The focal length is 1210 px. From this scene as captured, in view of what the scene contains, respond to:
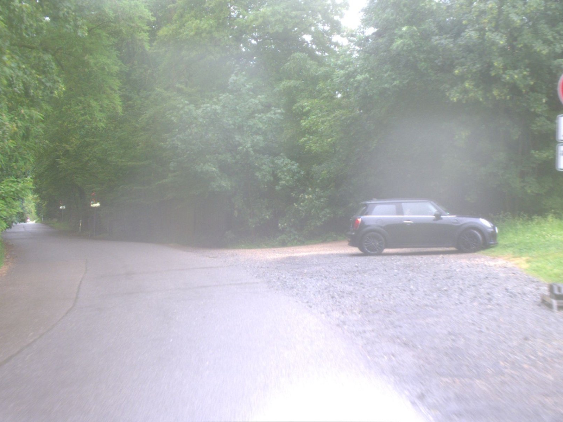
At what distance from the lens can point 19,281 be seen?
27.0 m

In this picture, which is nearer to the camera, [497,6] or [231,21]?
[497,6]

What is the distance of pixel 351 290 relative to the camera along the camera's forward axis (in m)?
19.9

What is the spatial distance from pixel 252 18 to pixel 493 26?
1362 cm

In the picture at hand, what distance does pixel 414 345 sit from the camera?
12.1 meters

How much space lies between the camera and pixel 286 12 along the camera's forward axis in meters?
46.3

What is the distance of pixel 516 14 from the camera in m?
34.6

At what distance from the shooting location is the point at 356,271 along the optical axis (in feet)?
82.1

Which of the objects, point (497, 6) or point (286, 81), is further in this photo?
point (286, 81)

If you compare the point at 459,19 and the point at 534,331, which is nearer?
the point at 534,331

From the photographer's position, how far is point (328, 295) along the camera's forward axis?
62.4 feet

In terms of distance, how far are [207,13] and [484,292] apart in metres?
31.8

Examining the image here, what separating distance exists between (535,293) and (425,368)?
7.08 metres

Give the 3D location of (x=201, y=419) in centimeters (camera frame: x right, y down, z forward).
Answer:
(-55, 142, 827)

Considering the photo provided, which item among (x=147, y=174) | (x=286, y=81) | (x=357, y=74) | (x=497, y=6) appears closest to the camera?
(x=497, y=6)

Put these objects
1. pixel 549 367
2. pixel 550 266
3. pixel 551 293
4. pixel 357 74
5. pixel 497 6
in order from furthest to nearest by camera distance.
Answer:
pixel 357 74
pixel 497 6
pixel 550 266
pixel 551 293
pixel 549 367

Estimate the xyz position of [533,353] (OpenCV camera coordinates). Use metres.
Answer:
(2.39, 1.34, 11.42)

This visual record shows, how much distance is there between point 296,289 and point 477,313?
19.5 feet

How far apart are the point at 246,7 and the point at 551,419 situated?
40165 millimetres

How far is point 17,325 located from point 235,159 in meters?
25.9

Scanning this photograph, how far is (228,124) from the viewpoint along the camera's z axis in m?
42.4

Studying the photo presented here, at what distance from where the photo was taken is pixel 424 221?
30.4 metres

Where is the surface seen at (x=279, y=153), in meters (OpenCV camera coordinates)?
(-0.07, -2.10, 44.61)
